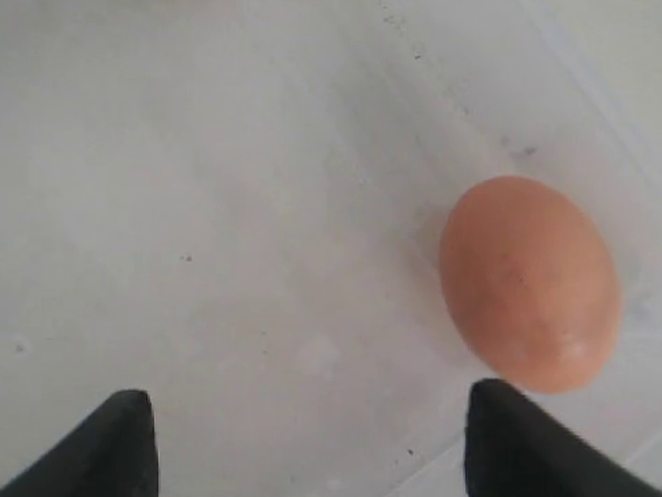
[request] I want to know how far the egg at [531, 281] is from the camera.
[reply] Its depth is about 0.167 metres.
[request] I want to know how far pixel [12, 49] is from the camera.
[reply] Its depth is about 0.208 metres.
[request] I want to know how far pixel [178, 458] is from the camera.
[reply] Its depth is about 0.203 metres.
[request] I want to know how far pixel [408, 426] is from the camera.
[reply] Its depth is about 0.213 metres.
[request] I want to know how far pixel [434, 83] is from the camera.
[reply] Its depth is about 0.223 metres.
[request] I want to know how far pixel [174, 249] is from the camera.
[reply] Its depth is about 0.209 metres.
